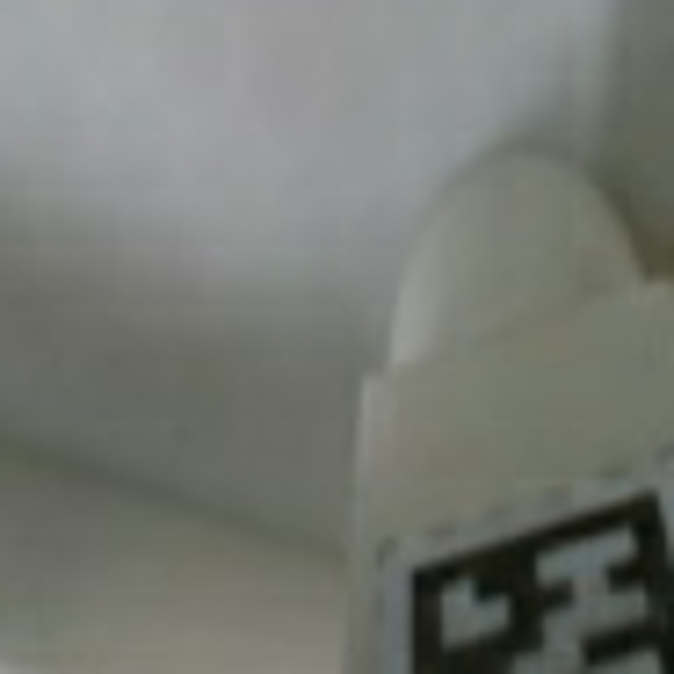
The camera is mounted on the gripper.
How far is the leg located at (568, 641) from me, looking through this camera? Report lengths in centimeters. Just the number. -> 8.3
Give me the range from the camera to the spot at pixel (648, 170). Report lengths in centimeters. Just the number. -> 13.4
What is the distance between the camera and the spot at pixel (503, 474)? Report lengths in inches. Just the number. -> 3.9
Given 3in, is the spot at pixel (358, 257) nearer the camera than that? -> Nope.
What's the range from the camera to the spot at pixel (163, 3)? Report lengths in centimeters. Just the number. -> 13.5
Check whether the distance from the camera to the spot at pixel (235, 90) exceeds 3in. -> Yep.
